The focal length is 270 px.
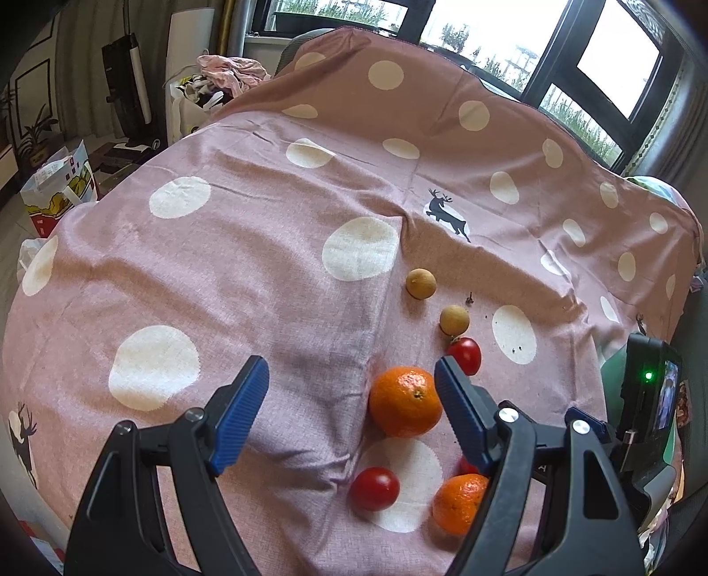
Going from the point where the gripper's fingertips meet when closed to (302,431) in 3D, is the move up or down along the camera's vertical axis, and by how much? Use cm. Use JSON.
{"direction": "down", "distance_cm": 3.8}

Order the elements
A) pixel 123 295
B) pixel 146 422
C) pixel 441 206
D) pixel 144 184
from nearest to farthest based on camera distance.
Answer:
1. pixel 146 422
2. pixel 123 295
3. pixel 144 184
4. pixel 441 206

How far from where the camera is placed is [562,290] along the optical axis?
0.26 metres

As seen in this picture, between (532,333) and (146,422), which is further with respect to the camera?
(532,333)

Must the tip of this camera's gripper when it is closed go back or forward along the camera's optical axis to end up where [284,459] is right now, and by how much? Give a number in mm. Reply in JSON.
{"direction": "back", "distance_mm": 21}

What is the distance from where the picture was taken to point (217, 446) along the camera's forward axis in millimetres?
61

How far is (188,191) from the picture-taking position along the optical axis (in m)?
0.23

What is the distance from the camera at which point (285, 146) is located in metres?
0.32

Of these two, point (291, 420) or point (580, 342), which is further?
point (580, 342)

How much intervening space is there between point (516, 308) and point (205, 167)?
15.26 inches

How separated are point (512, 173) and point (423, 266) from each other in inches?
13.42

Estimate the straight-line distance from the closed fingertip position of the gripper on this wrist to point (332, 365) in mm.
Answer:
28

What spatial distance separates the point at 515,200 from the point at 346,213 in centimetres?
34.3

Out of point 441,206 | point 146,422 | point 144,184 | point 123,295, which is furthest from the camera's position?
point 441,206

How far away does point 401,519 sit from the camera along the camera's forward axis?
0.397 ft

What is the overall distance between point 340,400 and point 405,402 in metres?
0.04

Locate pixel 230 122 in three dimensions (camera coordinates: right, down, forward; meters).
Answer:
(-0.197, -0.265, 0.337)

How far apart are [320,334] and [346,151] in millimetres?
297

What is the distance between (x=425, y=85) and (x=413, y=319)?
0.46 m

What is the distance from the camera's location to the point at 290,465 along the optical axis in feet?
0.36

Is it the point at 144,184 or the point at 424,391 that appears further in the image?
the point at 144,184

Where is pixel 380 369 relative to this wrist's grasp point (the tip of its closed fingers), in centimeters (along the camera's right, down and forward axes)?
(1.7, 1.8, 4.3)

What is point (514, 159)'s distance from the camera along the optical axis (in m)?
0.42

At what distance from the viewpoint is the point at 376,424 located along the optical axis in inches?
6.23

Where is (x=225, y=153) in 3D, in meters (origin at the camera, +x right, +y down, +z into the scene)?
(-0.158, -0.166, 0.274)

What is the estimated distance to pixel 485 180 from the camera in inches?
15.79

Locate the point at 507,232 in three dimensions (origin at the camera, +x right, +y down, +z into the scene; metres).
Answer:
(0.228, -0.085, 0.353)
